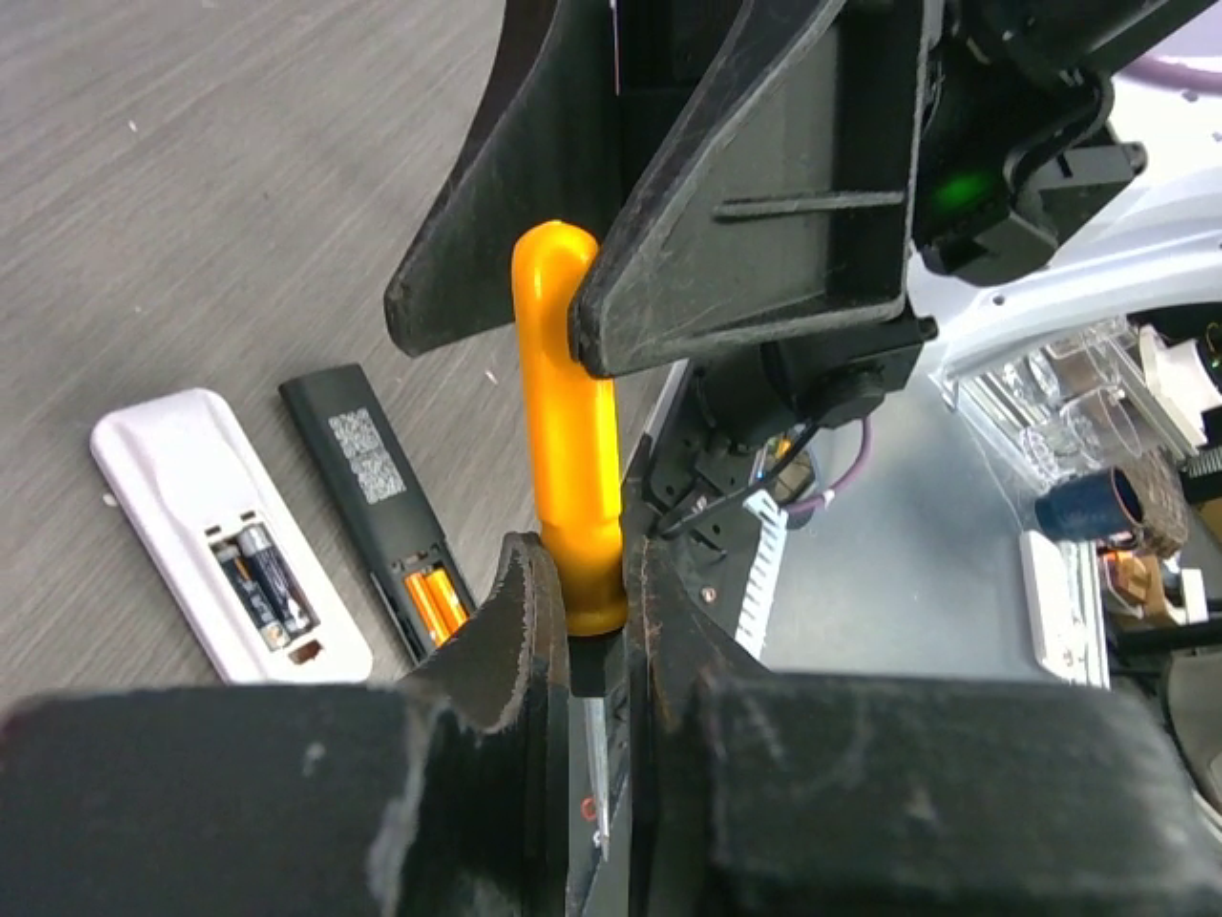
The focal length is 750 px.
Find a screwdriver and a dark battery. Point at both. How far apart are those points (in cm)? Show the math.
Screwdriver: pixel (569, 405), depth ≈ 12.9 cm
Dark battery: pixel (260, 554), depth ≈ 27.7 cm
Gap in the image plane ≈ 13.1 cm
Depth gap = 27.7 − 12.9 = 14.8 cm
Total distance = √(gap in the image plane² + depth gap²) = √(13.1² + 14.8²) = 19.8 cm
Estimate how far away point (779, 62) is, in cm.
12.5
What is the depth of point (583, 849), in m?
0.333
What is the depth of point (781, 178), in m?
0.142
